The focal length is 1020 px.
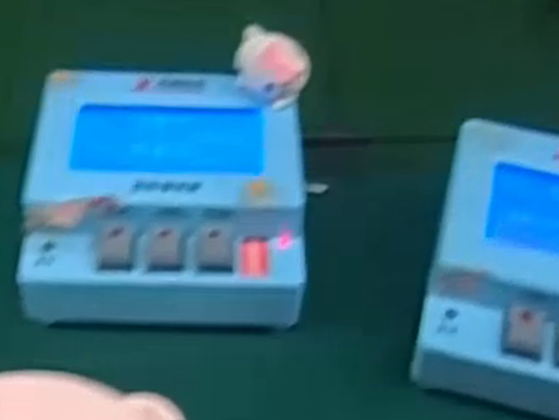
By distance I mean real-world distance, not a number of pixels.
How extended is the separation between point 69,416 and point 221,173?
11.3 centimetres

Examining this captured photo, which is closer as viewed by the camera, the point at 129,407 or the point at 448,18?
the point at 129,407

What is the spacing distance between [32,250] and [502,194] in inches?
6.81

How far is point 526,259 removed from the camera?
361mm

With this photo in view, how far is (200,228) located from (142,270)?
2.7 centimetres

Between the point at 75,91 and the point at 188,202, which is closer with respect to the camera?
the point at 188,202

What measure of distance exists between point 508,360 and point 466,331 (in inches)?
0.65

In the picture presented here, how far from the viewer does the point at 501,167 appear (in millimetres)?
388

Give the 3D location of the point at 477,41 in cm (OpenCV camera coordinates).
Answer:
(11.3, -9.7, 58.8)

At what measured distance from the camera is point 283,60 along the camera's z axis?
38.9cm

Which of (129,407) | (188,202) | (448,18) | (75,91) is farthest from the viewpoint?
(448,18)

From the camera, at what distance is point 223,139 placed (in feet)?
1.29

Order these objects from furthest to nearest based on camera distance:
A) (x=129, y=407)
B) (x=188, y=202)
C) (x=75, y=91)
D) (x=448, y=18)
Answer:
(x=448, y=18) → (x=75, y=91) → (x=188, y=202) → (x=129, y=407)

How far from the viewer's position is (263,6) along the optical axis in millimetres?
541

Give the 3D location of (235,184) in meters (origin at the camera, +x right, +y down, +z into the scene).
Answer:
(-0.016, -0.009, 0.370)

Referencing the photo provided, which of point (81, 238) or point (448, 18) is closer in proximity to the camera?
point (81, 238)

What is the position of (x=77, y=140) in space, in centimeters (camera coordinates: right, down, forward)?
(-7.7, -2.6, 38.5)

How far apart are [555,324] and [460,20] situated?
27.5 cm

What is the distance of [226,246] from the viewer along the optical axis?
36.9 cm

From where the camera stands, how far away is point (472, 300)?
359 millimetres

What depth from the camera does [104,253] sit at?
36.5cm

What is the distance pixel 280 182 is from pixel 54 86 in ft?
0.34

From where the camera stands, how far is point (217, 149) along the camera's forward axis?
388 millimetres
